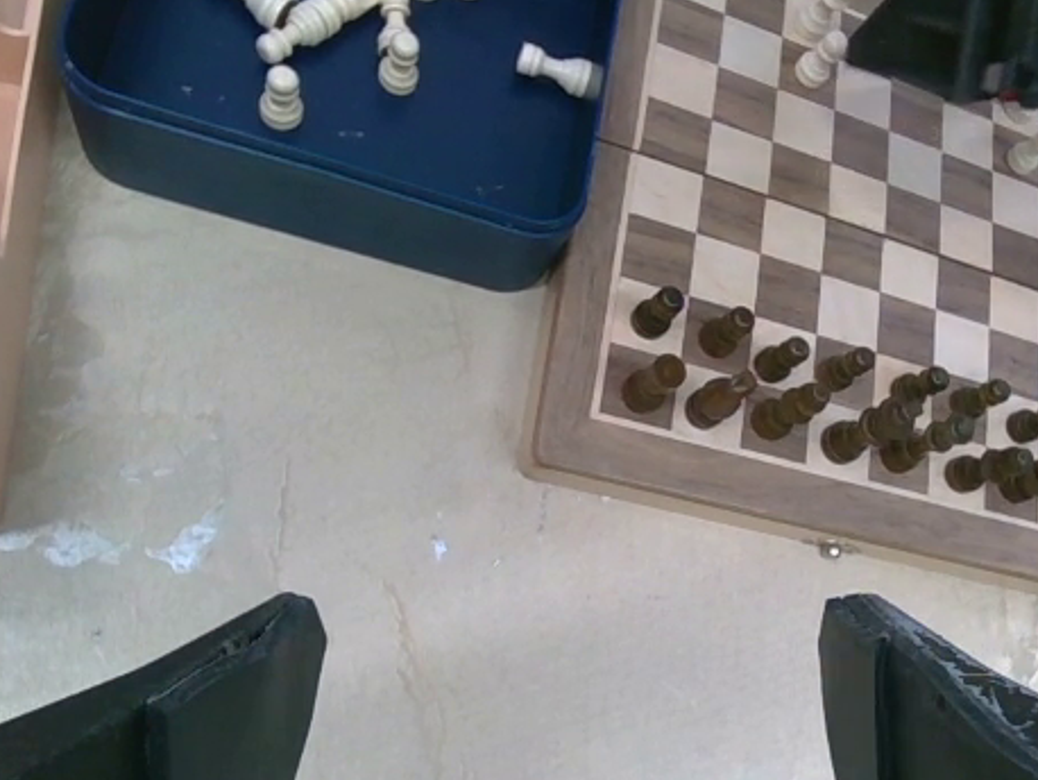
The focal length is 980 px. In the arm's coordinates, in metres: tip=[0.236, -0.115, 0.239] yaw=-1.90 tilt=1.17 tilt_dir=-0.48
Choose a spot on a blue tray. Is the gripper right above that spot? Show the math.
Blue tray: pixel (168, 66)
Going straight down, the gripper lands at: (394, 701)
Offset right in the image ≈ -0.107 m
Offset up in the image ≈ 0.236 m
Image right, in the arm's axes = (cos(yaw), sin(yaw)) = (cos(-1.90), sin(-1.90)) = (-0.323, -0.946)
Image up, in the arm's axes = (-sin(yaw), cos(yaw)) = (0.946, -0.323)
Move = offset right × image right + offset up × image up = -0.107 × (-0.323, -0.946) + 0.236 × (0.946, -0.323) = (0.258, 0.025) m
Goal = tip + move = (0.236, -0.115) + (0.258, 0.025) = (0.494, -0.090) m
Length of the move = √(0.258² + 0.025²) = 0.259 m
Lined up (within 0.02 m)? 0.259 ≥ 0.02, so no
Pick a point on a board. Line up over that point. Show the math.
Board: pixel (821, 205)
Going straight down, the gripper lands at: (394, 701)
Offset right in the image ≈ 0.170 m
Offset up in the image ≈ 0.223 m
Image right, in the arm's axes = (cos(yaw), sin(yaw)) = (cos(-1.90), sin(-1.90)) = (-0.323, -0.946)
Image up, in the arm's axes = (-sin(yaw), cos(yaw)) = (0.946, -0.323)
Move = offset right × image right + offset up × image up = 0.170 × (-0.323, -0.946) + 0.223 × (0.946, -0.323) = (0.156, -0.233) m
Goal = tip + move = (0.236, -0.115) + (0.156, -0.233) = (0.392, -0.348) m
Length of the move = √(0.156² + (-0.233)²) = 0.280 m
Lined up before the move (within 0.02 m)? 0.280 ≥ 0.02, so no
